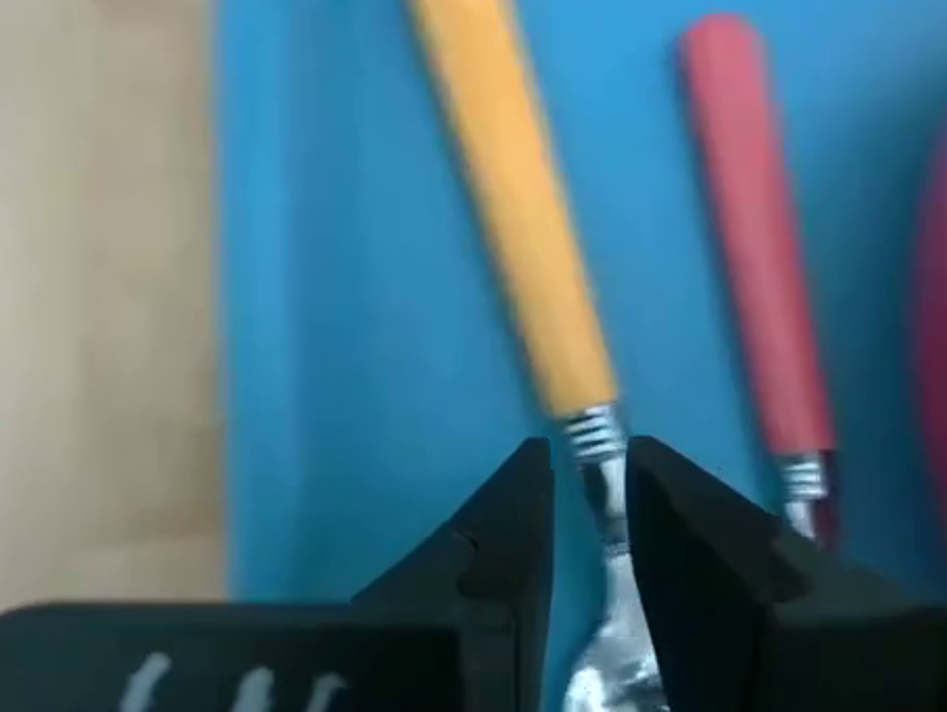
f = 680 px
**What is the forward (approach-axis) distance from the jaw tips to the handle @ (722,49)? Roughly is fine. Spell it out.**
six centimetres

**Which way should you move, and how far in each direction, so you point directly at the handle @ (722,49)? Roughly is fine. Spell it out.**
right by three centimetres / up by seven centimetres

